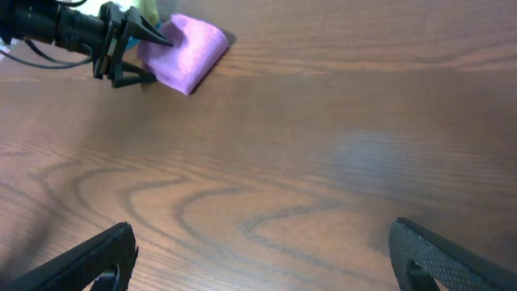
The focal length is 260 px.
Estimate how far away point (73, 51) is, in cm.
36.9
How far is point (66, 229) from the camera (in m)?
0.375
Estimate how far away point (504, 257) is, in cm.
21.4
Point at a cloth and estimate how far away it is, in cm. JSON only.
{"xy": [180, 64], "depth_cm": 42.3}
